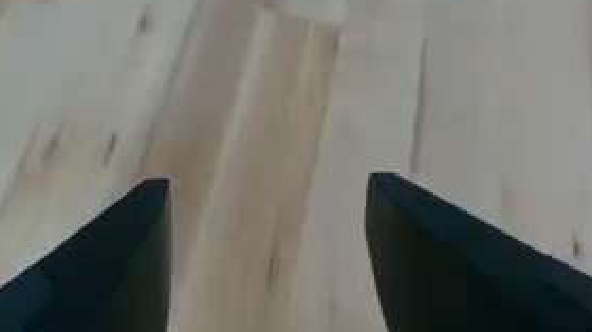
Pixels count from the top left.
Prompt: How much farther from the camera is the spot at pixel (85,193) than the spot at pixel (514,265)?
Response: 22.1 cm

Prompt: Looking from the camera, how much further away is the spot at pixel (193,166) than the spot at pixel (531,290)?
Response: 24.3 cm

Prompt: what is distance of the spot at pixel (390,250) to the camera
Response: 9.9 cm

